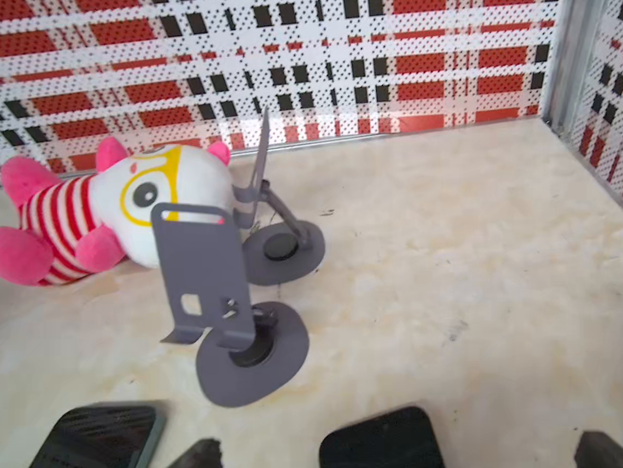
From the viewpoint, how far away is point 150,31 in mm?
516

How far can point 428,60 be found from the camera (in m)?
0.492

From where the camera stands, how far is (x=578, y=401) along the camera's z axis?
0.201 metres

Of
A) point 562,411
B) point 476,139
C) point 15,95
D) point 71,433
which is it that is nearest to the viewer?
point 562,411

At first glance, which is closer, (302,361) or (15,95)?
(302,361)

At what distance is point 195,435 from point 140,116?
45.1 centimetres

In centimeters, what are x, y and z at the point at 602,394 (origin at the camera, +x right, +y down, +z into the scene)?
(19.1, 9.9, 19.9)

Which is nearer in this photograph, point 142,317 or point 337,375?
point 337,375

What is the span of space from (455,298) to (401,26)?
357 millimetres

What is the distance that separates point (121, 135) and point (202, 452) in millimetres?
590

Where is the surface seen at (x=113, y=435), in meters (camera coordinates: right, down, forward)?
(-0.123, 0.123, 0.269)

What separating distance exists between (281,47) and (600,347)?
48.2cm

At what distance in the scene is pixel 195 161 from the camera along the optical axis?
0.368 metres

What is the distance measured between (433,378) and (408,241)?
136 mm

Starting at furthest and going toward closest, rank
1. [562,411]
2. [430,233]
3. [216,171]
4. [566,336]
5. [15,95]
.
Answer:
[15,95], [216,171], [430,233], [566,336], [562,411]

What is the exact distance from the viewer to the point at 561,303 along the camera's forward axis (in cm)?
25.4

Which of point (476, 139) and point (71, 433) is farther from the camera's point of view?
point (476, 139)

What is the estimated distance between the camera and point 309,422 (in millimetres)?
245

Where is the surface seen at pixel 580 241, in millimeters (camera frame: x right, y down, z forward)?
(247, 6, 291)

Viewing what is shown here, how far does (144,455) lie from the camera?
25.5 centimetres

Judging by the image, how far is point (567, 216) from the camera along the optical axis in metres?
0.317

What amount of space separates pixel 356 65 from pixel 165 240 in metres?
0.374

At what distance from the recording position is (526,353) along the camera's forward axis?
0.768 ft
